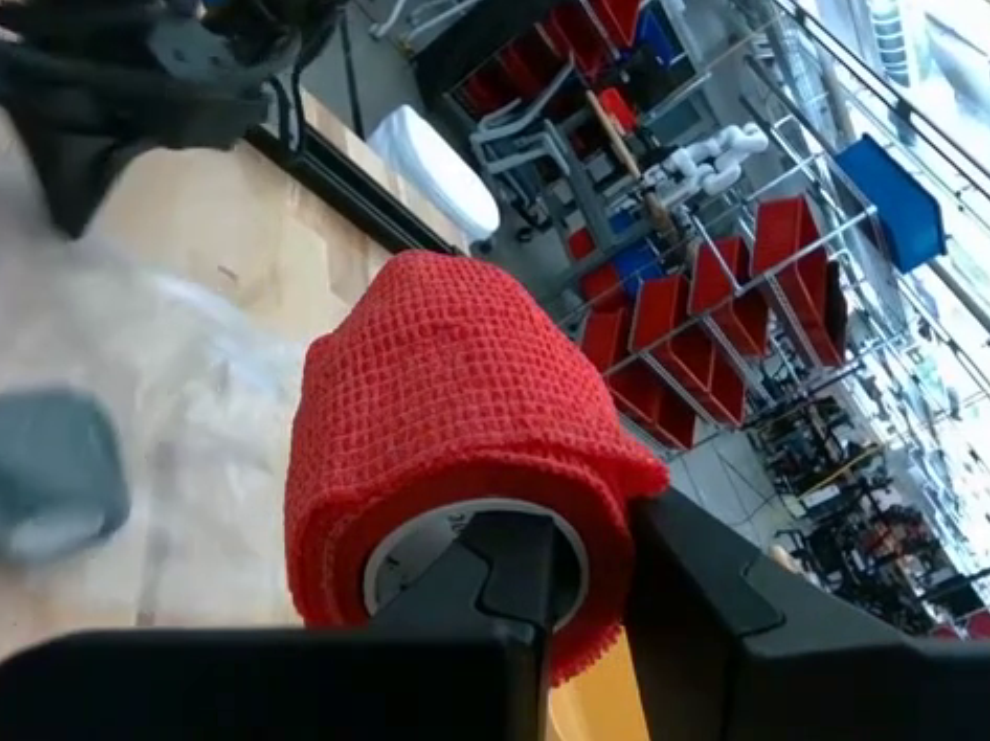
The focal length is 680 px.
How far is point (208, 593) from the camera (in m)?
0.319
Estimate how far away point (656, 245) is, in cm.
349.7
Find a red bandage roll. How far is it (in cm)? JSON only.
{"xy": [457, 411], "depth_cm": 8.5}
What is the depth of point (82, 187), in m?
0.340
